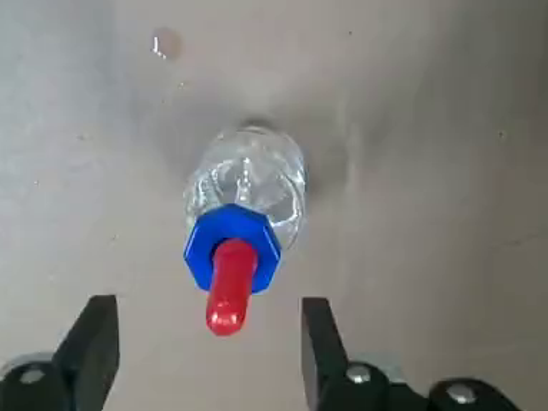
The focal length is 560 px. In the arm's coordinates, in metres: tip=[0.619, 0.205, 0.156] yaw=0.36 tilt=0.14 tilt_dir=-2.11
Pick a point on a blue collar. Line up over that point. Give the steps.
Blue collar: at (248, 222)
Where the gripper would land: (226, 272)
Gap right in the image ~ 0.006 m
Gap up in the image ~ 0.010 m
Image right, in the arm's axes = (cos(yaw), sin(yaw)) = (cos(0.36), sin(0.36)) = (0.936, 0.352)
Image up, in the arm's axes = (-sin(yaw), cos(yaw)) = (-0.352, 0.936)
Move = gap right * image right + gap up * image up = 0.006 * (0.936, 0.352) + 0.010 * (-0.352, 0.936) = (0.002, 0.011) m
New position = tip + move = (0.619, 0.205) + (0.002, 0.011) = (0.621, 0.216) m
Distance to move = sqrt(0.002**2 + 0.011**2) = 0.011 m
Lined up before moving (within 0.02 m)? 0.011 < 0.02, so yes
